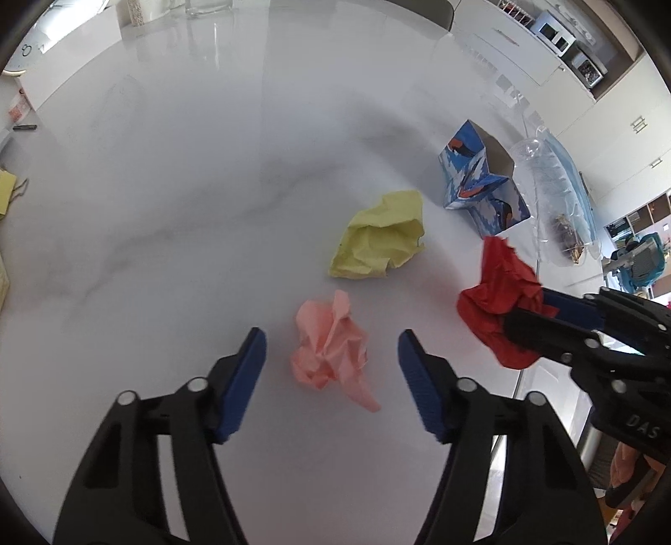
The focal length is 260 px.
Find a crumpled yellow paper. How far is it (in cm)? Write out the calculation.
Pixel: (379, 234)
Opposite edges: (359, 211), (397, 267)
Size in pixels = √((397 - 359)² + (267 - 211)²) = 68 px
Real size ≈ 3.6 cm
Depth = focal length · real size / size in pixels = 260 · 3.6 / 68 = 13.8 cm
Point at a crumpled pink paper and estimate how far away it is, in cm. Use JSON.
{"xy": [329, 348], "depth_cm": 11.2}
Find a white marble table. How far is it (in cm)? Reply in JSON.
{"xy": [167, 210], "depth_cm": 13.2}
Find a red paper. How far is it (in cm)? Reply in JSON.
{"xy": [498, 310], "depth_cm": 10.6}
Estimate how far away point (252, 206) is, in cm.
14.5
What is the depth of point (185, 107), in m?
0.156
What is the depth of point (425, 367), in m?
0.084
